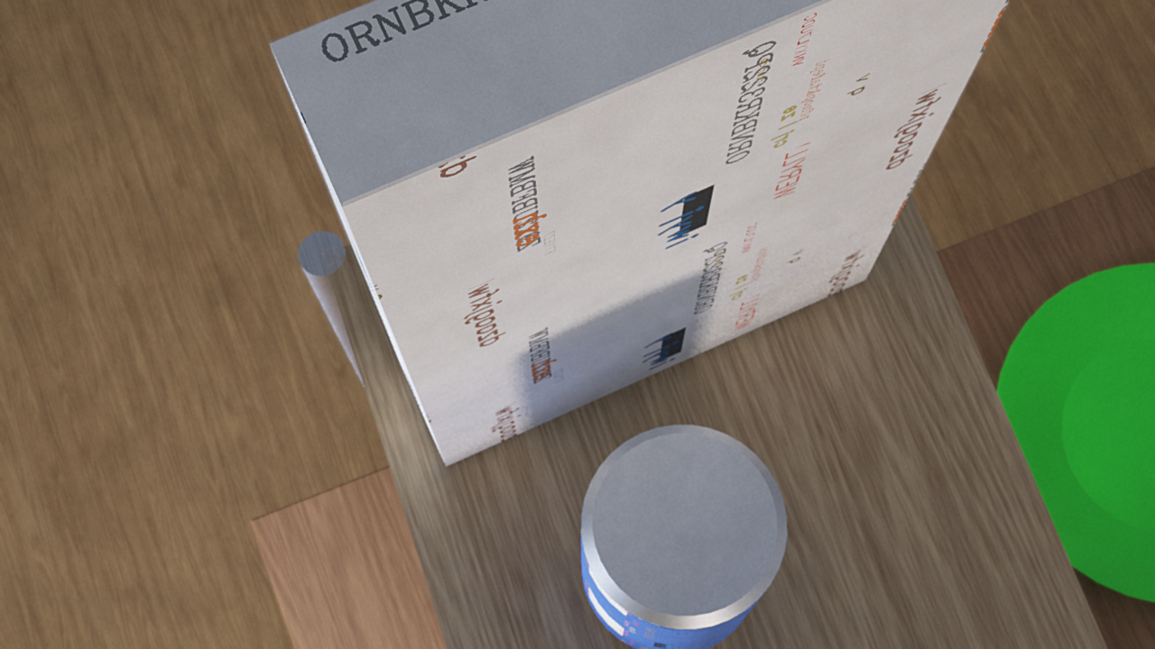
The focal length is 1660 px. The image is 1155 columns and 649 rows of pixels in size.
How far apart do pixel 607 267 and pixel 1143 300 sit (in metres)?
0.851

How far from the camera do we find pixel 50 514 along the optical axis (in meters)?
2.116

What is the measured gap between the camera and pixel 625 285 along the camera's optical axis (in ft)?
1.893

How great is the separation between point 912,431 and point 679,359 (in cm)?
10.5

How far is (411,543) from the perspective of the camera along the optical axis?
1247mm

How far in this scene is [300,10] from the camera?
2.319 meters

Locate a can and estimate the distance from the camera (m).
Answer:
(680, 537), 0.589 m

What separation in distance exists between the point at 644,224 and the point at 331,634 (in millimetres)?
777

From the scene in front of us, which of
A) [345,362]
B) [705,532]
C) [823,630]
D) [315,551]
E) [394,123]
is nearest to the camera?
[394,123]

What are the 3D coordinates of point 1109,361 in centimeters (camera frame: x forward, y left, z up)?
(128.0, -41.1, -2.8)

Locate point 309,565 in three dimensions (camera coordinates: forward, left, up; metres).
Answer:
(1.243, 0.201, -0.181)

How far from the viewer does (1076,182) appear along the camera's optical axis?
223.8 cm

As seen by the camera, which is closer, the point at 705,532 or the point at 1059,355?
the point at 705,532

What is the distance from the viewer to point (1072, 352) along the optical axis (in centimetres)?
127.8

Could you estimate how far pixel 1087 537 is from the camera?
4.041ft

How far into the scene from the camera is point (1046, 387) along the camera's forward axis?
126.9 centimetres

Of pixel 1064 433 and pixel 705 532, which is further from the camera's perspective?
pixel 1064 433

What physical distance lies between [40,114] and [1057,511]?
1.571 metres
